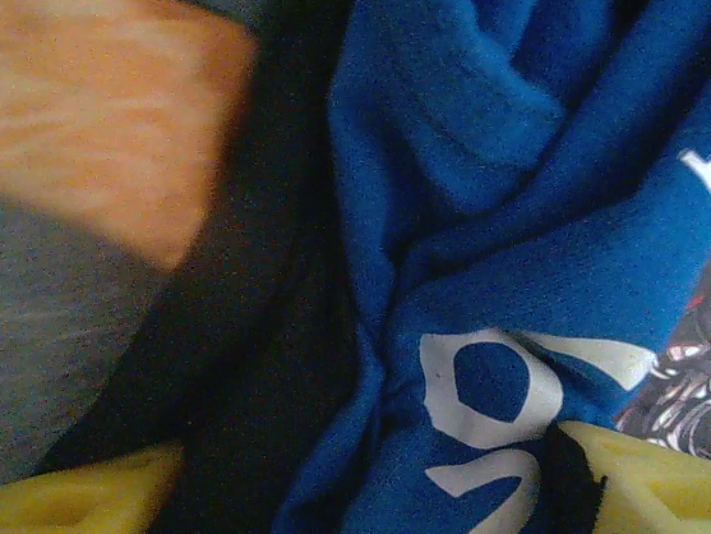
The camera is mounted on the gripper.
Q1. please estimate depth for the black tee near (x=261, y=340)
Use inches. Digits only.
A1. 3.5

Q2. I'd like the distance from the camera to the surface at (x=338, y=133). Use inches. Digits only.
A2. 3.2

Q3. What's the range from the camera to the surface at (x=538, y=455)? Use inches. Digits only.
A3. 3.3

